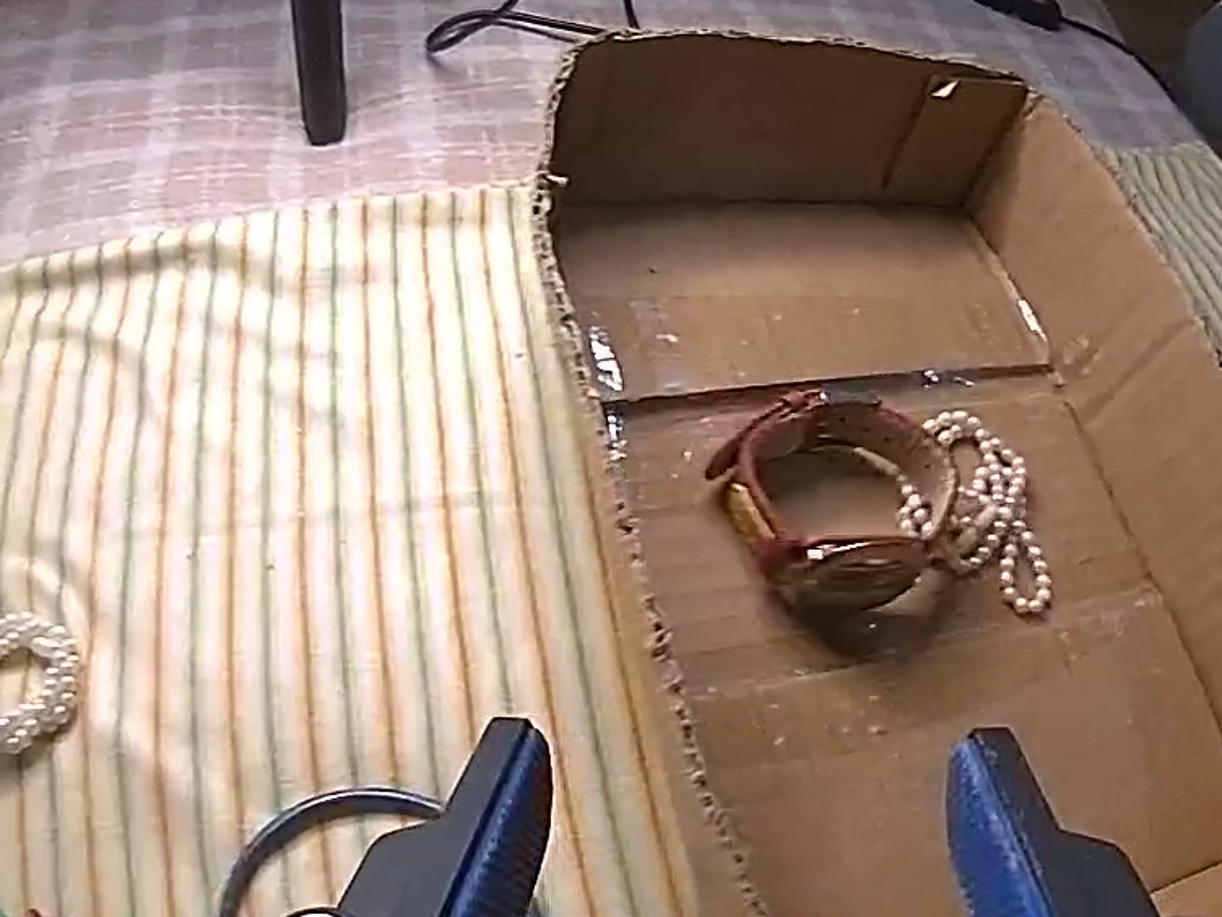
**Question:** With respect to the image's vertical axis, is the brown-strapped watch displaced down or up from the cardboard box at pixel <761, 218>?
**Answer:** Down.

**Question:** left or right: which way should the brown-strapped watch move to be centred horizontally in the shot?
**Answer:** Left.

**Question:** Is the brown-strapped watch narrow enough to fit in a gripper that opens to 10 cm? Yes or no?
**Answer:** Yes.

